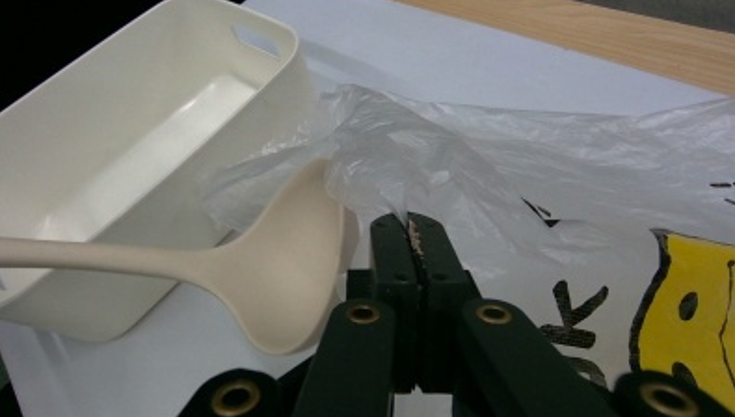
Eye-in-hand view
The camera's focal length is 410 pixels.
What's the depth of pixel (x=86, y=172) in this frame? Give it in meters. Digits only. 0.393
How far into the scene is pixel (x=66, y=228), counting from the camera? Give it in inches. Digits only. 14.6
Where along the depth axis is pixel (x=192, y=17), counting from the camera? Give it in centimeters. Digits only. 39.0
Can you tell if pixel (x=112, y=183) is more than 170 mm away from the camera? yep
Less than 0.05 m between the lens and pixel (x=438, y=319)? nope
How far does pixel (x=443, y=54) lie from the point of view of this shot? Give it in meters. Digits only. 0.385
